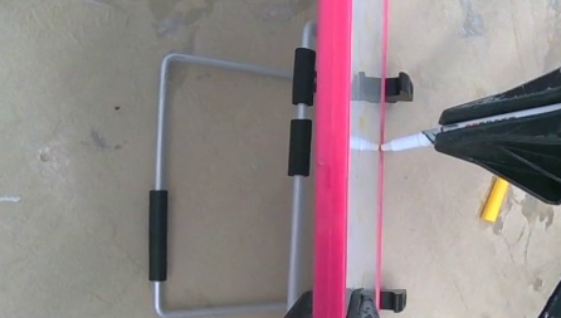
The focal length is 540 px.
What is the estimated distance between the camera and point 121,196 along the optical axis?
0.319 metres

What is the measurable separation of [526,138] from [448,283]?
0.633 ft

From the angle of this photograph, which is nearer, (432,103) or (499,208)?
(432,103)

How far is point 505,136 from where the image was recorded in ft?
0.896

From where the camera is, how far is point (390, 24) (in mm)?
403

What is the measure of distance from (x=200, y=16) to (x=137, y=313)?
0.586 feet

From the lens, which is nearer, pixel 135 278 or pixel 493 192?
pixel 135 278

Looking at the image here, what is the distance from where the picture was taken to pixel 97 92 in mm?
318

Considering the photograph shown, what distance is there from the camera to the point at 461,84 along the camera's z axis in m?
0.431

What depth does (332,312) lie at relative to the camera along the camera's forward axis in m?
0.099

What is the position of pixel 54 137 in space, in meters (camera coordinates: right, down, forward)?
(-0.117, -0.010, 0.308)

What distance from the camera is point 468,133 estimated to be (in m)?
0.289

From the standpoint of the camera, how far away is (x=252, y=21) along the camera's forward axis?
357mm

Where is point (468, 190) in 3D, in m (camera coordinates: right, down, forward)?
(0.156, 0.025, 0.433)

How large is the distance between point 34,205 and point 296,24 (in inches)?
7.53

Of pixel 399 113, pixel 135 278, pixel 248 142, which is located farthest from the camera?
pixel 399 113

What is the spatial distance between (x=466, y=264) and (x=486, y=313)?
0.052 meters

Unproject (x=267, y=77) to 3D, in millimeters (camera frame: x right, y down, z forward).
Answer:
(-7, -52, 360)

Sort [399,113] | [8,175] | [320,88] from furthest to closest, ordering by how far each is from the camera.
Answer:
[399,113]
[8,175]
[320,88]

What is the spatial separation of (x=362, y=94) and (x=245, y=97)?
0.289 feet

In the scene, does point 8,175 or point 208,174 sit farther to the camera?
point 208,174

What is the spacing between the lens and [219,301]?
1.115 ft

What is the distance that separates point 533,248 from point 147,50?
0.364 meters
